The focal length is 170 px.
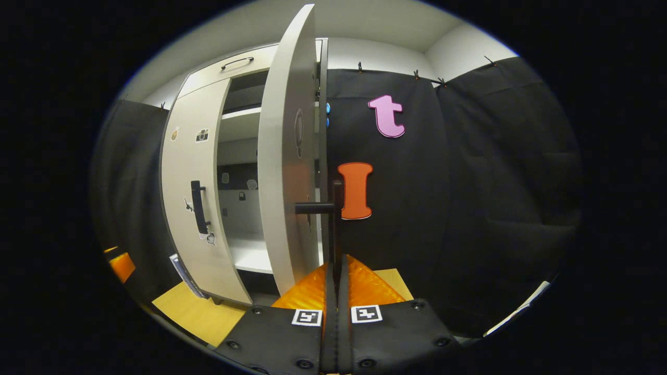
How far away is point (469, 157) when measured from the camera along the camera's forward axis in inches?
24.52

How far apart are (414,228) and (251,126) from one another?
85.7 cm

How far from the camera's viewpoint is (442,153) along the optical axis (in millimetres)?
729

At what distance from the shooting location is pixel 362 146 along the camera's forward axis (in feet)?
2.44

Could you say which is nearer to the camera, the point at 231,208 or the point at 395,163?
the point at 231,208

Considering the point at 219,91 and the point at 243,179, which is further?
the point at 243,179

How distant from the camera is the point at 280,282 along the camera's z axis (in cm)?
10.7

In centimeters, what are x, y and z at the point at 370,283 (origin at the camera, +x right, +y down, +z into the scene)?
(2.3, 6.8, 9.2)

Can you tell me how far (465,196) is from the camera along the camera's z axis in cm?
66.1

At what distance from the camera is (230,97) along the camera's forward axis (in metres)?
0.42

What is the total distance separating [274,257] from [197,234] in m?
0.21

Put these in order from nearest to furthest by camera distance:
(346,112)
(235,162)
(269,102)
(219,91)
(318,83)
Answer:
1. (269,102)
2. (219,91)
3. (318,83)
4. (235,162)
5. (346,112)

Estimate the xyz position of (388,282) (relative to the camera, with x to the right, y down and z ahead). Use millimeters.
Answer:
(260, 497, 665)

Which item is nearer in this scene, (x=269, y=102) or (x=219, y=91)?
(x=269, y=102)

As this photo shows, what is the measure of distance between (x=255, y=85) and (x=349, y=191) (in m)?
0.63

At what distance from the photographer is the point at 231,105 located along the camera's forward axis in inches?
19.85

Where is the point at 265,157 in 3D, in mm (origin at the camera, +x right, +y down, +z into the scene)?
(-43, -25, 97)

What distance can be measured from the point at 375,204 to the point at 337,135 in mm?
407

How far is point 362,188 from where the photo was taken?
76.5 centimetres

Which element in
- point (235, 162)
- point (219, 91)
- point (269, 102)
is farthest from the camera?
point (235, 162)

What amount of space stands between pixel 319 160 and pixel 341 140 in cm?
45.6

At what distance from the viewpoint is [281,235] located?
0.339ft

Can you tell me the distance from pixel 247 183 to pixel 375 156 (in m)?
0.57
